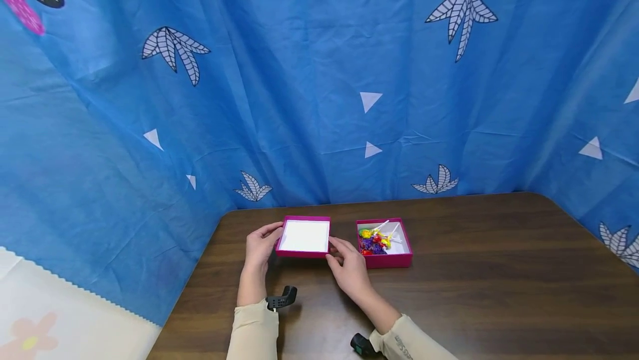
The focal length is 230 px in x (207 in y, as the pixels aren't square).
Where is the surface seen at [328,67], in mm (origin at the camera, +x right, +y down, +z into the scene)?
(18, -262, 483)

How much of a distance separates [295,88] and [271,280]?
19.84 inches

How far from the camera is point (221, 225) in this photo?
73.0cm

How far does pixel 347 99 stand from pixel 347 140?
111mm

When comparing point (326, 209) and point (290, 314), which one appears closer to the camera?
point (290, 314)

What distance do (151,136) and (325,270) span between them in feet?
1.696

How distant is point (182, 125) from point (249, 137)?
177mm

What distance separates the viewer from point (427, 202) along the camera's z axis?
73.0cm

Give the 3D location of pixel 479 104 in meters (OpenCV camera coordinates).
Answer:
(0.383, -0.202, 0.551)

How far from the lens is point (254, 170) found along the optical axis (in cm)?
69.8

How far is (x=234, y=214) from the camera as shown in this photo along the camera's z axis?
764mm

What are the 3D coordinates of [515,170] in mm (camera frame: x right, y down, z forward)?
(543, -30, 638)

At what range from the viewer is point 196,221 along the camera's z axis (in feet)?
1.974

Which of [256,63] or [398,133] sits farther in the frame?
[398,133]

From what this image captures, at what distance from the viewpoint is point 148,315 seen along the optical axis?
461mm

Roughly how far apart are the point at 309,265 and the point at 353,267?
16.7 cm

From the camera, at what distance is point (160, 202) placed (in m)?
0.478

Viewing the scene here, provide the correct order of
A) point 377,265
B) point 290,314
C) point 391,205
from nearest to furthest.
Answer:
point 290,314 < point 377,265 < point 391,205

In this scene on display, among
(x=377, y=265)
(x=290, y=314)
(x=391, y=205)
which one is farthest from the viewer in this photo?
(x=391, y=205)

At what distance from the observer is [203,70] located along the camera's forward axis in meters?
0.522

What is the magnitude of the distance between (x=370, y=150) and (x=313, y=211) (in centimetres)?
30.1

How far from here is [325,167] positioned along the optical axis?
643 millimetres

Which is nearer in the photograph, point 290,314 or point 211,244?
point 290,314
